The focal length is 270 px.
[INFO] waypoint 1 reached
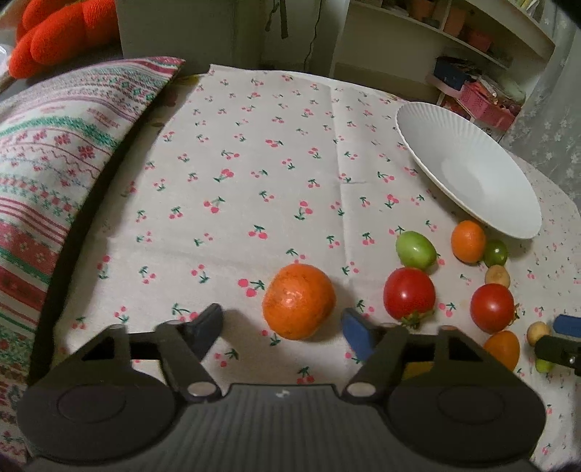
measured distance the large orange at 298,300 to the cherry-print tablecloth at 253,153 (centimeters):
16.4
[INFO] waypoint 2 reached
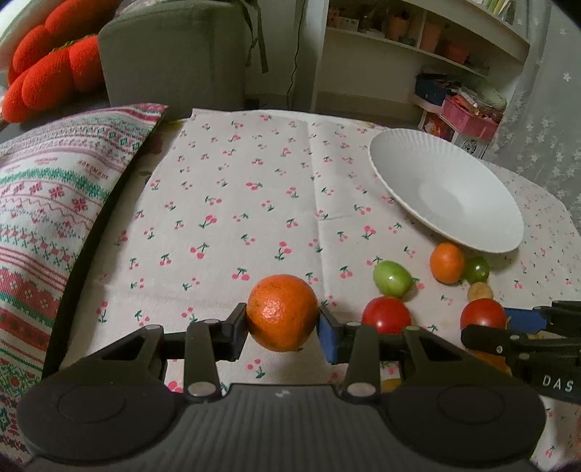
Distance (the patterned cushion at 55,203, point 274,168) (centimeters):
23.5
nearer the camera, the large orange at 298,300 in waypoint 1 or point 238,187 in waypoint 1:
large orange at 298,300 in waypoint 1
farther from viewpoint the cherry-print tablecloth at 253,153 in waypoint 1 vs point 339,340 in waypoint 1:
cherry-print tablecloth at 253,153 in waypoint 1
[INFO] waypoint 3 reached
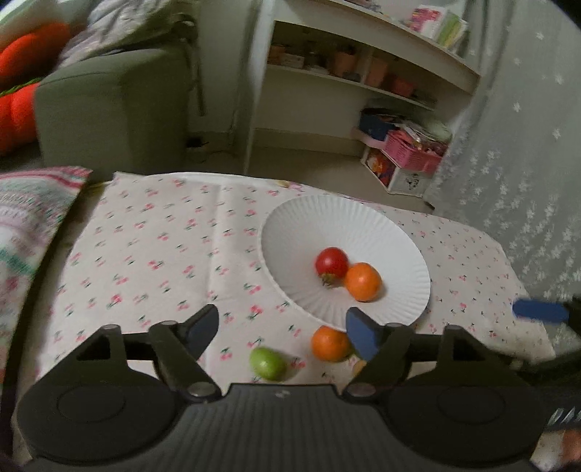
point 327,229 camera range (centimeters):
35.5
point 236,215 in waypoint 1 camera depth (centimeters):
20.4
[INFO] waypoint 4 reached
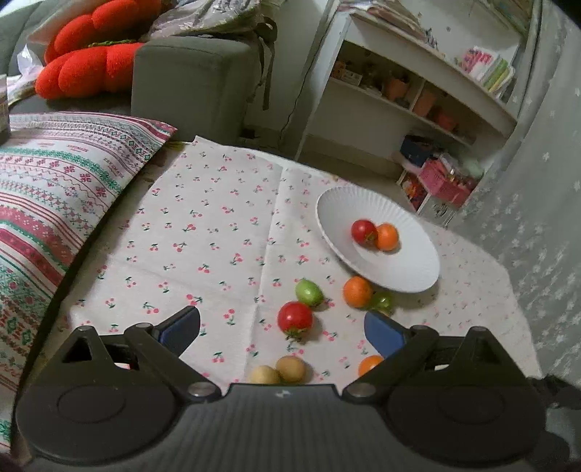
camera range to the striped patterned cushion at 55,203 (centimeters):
20.9
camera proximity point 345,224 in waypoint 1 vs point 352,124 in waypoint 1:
point 345,224 in waypoint 1
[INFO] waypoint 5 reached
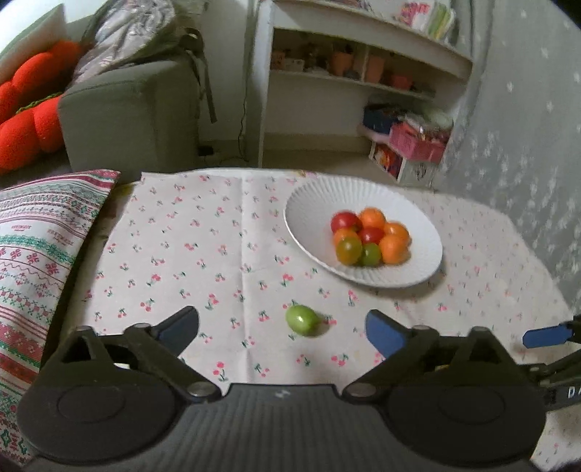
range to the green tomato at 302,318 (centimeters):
24.2
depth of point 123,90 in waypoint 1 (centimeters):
22.2
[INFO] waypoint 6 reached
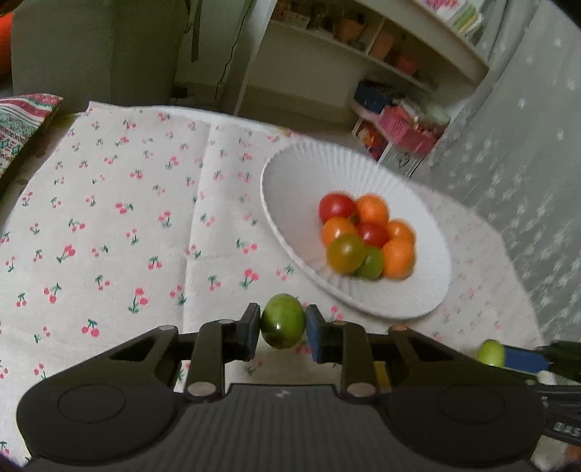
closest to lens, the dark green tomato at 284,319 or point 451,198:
dark green tomato at 284,319
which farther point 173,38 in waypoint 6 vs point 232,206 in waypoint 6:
point 173,38 in waypoint 6
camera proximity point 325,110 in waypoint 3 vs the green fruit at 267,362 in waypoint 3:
green fruit at 267,362 in waypoint 3
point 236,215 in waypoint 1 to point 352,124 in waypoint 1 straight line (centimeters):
18.5
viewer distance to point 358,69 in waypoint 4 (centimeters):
103.2
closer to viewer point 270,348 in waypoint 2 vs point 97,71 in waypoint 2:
point 270,348 in waypoint 2
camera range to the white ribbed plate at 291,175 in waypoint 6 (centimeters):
25.2
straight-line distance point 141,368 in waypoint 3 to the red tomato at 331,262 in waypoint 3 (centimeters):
22.0
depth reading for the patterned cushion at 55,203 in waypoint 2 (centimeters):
17.1
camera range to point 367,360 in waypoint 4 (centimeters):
24.8
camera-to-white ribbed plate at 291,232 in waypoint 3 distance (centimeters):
32.4
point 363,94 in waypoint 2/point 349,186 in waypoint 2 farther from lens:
point 363,94 in waypoint 2
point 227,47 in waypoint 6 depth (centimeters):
86.2
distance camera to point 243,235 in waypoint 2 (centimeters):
23.7
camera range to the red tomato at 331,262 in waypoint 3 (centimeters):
29.1
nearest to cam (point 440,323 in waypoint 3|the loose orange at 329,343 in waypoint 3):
loose orange at 329,343 in waypoint 3
